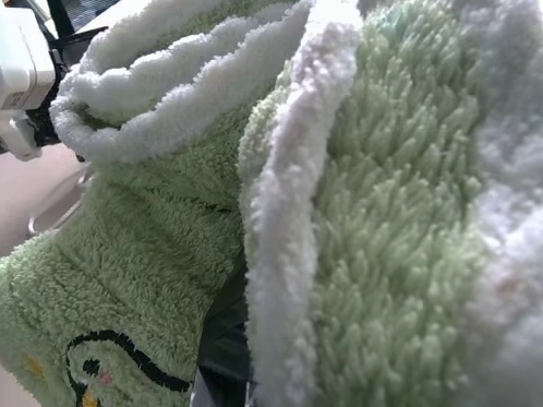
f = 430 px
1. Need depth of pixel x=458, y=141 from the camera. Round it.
approximately 5 cm
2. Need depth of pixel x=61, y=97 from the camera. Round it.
approximately 10 cm
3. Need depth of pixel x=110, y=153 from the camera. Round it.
approximately 9 cm
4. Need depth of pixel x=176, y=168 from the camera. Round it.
approximately 8 cm
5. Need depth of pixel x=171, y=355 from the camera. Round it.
approximately 9 cm
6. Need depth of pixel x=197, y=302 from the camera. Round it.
approximately 9 cm
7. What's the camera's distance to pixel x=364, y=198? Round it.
approximately 5 cm
